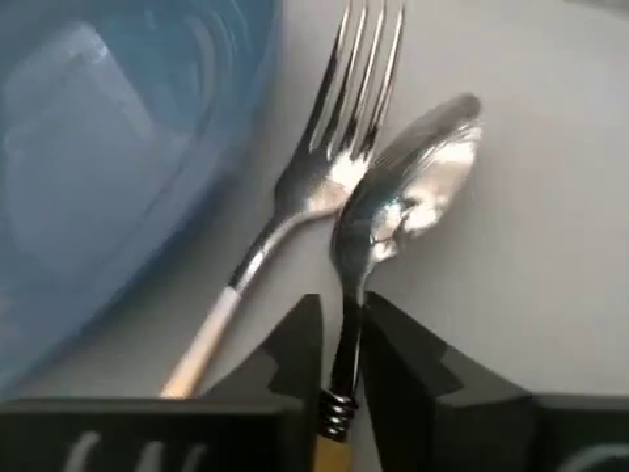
1. Please determine whether the surface at (203,68) is closer to the camera than the fork at pixel (317,172).
no
2. Which object has the greater depth, the surface at (226,38) or the surface at (485,446)?
surface at (226,38)
3. What is the depth value of the surface at (181,32)? Give it in millimeters.
159
4. How far apart, point to point, are the surface at (181,32) and the plate at pixel (43,172)? Give it in millimeters.
73
5. Am I right that the surface at (607,361) is closer to the camera than the plate at pixel (43,172), or not?
yes
6. how far away is the surface at (136,334) from the camera in this shot
Give it in millimeters.
120
7. Compute the depth of the surface at (67,264) in camera coordinates. Give it in millimeters.
131
